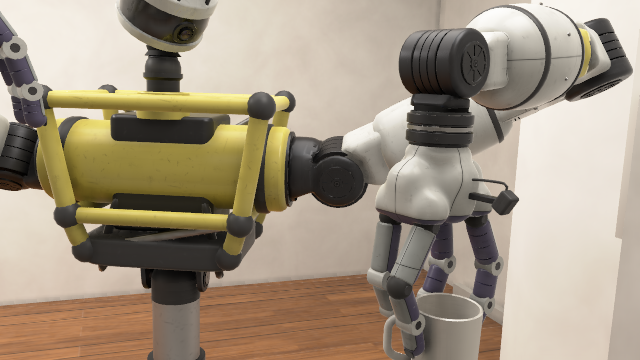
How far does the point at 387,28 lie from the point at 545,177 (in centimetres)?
250.2

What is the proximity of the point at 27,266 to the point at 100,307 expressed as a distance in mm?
511

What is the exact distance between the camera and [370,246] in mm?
4363

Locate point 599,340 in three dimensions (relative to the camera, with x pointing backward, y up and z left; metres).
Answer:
(-1.680, -0.462, -0.804)

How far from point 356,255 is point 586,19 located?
113.26 inches

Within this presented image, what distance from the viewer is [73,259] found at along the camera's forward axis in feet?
12.001

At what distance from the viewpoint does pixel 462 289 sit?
3.901 meters

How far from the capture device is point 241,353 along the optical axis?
9.969 feet

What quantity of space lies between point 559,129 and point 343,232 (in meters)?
2.582

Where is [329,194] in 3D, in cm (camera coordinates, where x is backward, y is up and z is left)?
(-116.5, -2.9, -1.9)

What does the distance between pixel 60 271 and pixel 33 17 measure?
153.3 centimetres

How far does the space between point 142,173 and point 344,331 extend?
2421mm

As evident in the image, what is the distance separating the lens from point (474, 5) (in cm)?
384.9

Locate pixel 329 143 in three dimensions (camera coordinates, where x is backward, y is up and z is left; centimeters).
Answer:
(-120.0, 7.5, -2.0)

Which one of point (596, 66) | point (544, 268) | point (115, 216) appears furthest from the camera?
point (544, 268)

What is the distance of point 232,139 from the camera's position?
115.4 centimetres

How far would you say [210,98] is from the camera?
1.074 metres

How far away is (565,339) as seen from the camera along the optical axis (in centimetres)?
180.6

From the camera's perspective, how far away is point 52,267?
3623mm

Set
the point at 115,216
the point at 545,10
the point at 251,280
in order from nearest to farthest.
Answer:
the point at 545,10, the point at 115,216, the point at 251,280

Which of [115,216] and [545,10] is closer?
[545,10]

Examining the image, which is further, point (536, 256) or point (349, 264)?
point (349, 264)

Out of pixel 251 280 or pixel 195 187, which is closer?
pixel 195 187
